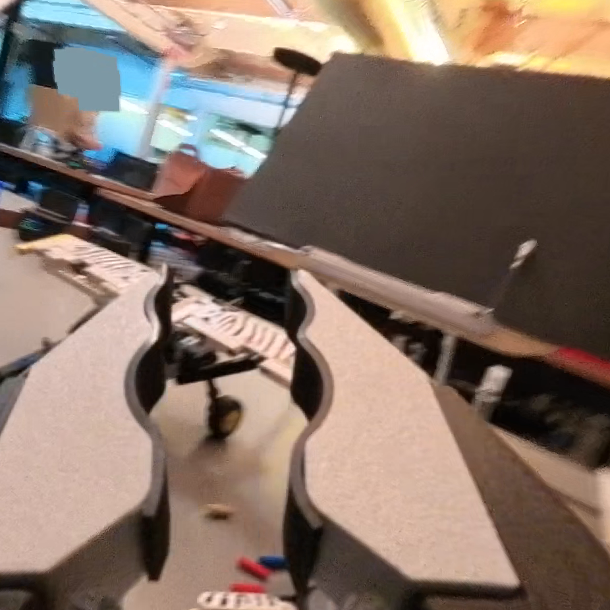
Prompt: the depth at the spot at pixel 400,341?
Response: about 2.08 meters

Prompt: Looking at this photo, what's the depth of the spot at pixel 122,210?
Response: about 2.65 meters

Prompt: At what distance from the camera does the spot at pixel 412,558 appear?
Response: about 0.07 meters

Prompt: I'm trying to tell which is farther from the camera, the spot at pixel 226,196 or the spot at pixel 16,309.
Response: the spot at pixel 226,196

Prompt: Depth to the spot at pixel 145,377, please.
Response: about 0.10 meters

Prompt: How far apart, point to point, are the spot at pixel 412,558 and the spot at pixel 400,341?
Response: about 2.04 meters

